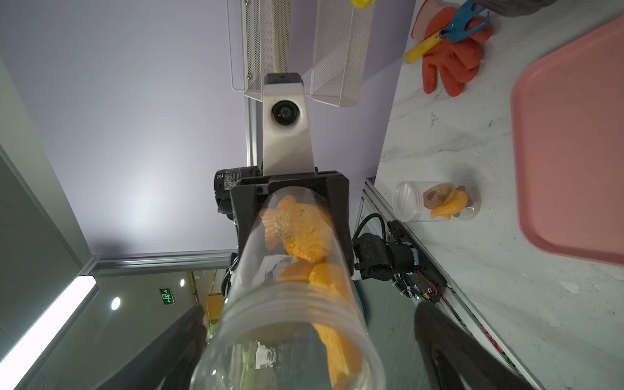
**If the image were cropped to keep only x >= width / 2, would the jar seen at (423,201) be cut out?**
no

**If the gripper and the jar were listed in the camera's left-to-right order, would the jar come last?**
yes

